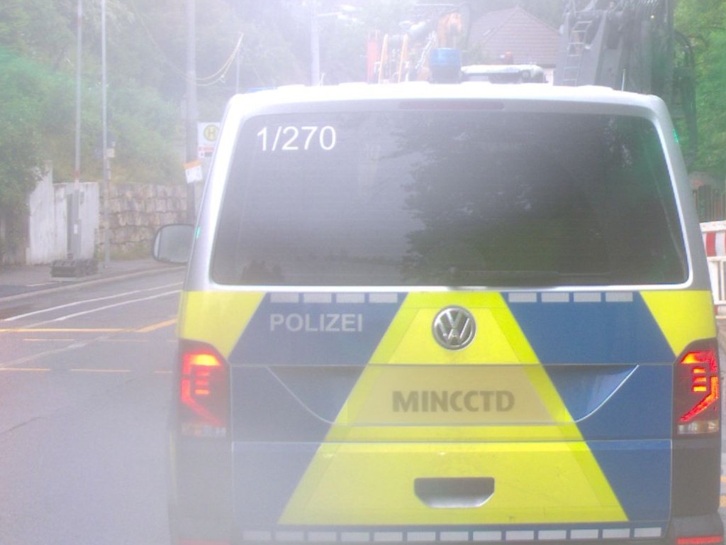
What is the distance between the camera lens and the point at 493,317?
7.56 metres

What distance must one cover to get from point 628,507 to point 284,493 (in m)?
1.08

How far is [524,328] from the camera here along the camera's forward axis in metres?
7.56

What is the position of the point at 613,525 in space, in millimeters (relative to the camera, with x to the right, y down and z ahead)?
(784, 786, 7594)

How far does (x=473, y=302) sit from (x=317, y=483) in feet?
2.45

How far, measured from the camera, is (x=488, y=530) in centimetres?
757

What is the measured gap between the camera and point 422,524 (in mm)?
7558

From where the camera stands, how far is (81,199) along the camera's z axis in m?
48.7

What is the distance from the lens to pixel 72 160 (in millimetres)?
47930

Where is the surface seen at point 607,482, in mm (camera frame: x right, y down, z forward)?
(766, 651, 7593)

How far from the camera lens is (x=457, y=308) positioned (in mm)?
7558

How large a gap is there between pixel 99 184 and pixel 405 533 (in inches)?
1719

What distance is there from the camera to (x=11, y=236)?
142 feet

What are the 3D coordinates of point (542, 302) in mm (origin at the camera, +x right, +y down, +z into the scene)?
(557, 93, 7557)

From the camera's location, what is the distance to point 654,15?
5588 cm
